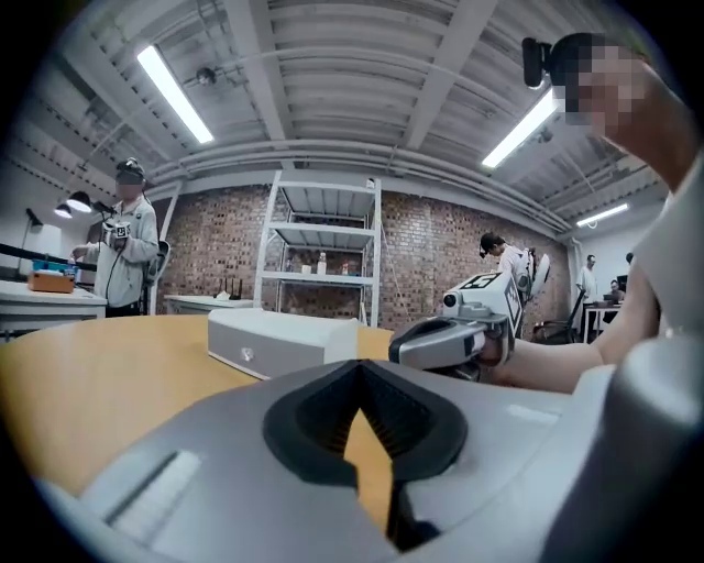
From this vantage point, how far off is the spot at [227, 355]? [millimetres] 216 mm
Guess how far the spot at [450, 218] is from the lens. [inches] 85.2 in
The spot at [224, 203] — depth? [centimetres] 197.6 cm
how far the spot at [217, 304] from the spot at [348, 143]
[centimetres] 201.8 cm
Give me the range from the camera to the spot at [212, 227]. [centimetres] 191.6 cm
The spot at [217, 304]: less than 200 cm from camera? yes
